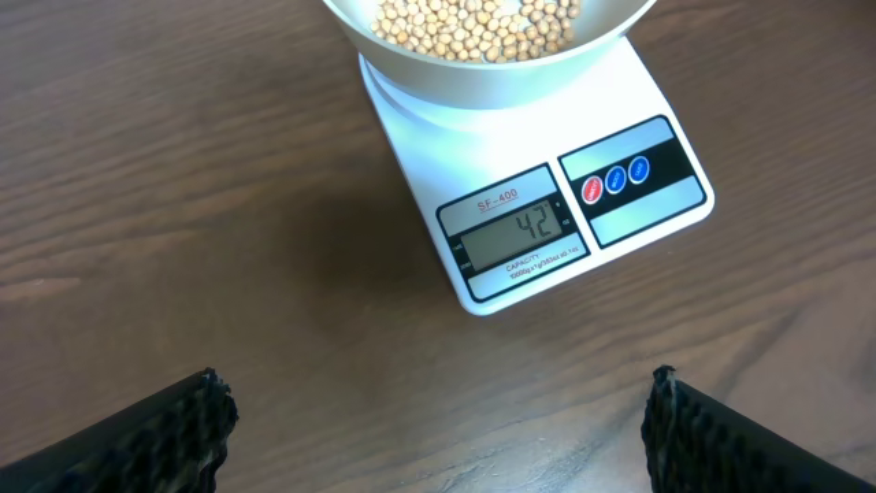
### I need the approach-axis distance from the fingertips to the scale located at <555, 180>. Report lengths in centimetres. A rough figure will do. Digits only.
16

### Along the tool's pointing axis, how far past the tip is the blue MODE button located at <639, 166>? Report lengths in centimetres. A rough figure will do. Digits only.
17

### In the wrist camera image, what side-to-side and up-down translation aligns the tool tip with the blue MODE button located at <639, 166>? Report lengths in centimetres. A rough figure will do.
right 11, up 1

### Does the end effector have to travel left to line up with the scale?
Nope.

